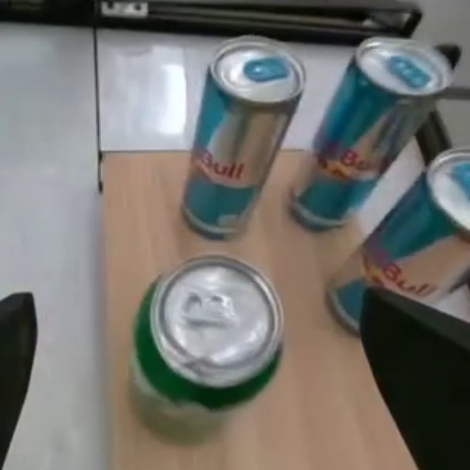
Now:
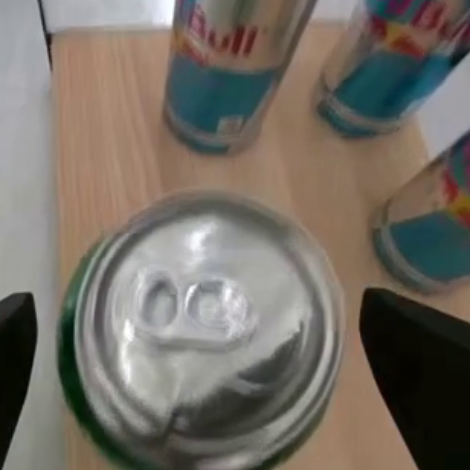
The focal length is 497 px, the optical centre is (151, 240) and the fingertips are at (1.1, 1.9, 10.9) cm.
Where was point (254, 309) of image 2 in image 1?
[239, 314]
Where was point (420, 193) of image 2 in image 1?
[352, 266]
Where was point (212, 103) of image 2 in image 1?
[215, 206]
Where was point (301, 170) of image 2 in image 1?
[277, 251]
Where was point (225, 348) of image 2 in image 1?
[224, 330]
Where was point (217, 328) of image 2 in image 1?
[220, 321]
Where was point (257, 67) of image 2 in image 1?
[244, 184]
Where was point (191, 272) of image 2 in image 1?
[208, 292]
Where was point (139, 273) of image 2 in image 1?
[182, 291]
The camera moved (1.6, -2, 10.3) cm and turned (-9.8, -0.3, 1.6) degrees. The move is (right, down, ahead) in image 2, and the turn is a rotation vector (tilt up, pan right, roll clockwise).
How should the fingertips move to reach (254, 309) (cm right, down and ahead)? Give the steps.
Match in image 1: (239, 314)
Lens distortion: small
With the camera's turn undone = (239, 314) rotated by (9.8, 0.3, -1.6) degrees = (242, 226)
Disparity in y = 226 - 309 = -83 px
Pixels from centre = 226 - 240 = -14 px
Depth = (focal length * move down - pixels from centre * move ahead) / disparity = (497 * (-2) - (-14) * 10.3) / (-83) = (-994 - (-144.2)) / (-83) = -849.8 / (-83) = 10.2 cm
Right of the camera = (x - centre x) * depth / focal length = (254 - 151) * 10.2 / 497 = 2.1 cm
Down from the camera = (y - centre y) * depth / focal length = (309 - 240) * 10.2 / 497 = 1.4 cm
Offset = (right, down, depth) - fingertips = (2.1, 1.4, 10.2) - (1.1, 1.9, 10.9) = (1.0, -0.5, -0.7) cm
Between the fingers? yes
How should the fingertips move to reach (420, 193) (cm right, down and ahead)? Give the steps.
Match in image 1: (352, 266)
Lens distortion: small
With the camera's turn undone = (352, 266) rotated by (9.8, 0.3, -1.6) degrees = (356, 175)
Disparity in x = 356 - 420 = -64 px
Pixels from centre = 356 - 151 = 205 px
Depth = (focal length * move right - pixels from centre * move ahead) / disparity = (497 * 1.6 - 205 * 10.3) / (-64) = (795.2 - 2111.5) / (-64) = -1316.3 / (-64) = 20.6 cm
Right of the camera = (x - centre x) * depth / focal length = (420 - 151) * 20.6 / 497 = 11.1 cm
Down from the camera = (y - centre y) * depth / focal length = (193 - 240) * 20.6 / 497 = -1.9 cm
Offset = (right, down, depth) - fingertips = (11.1, -1.9, 20.6) - (1.1, 1.9, 10.9) = (10.0, -3.8, 9.7) cm
Between the fingers? no
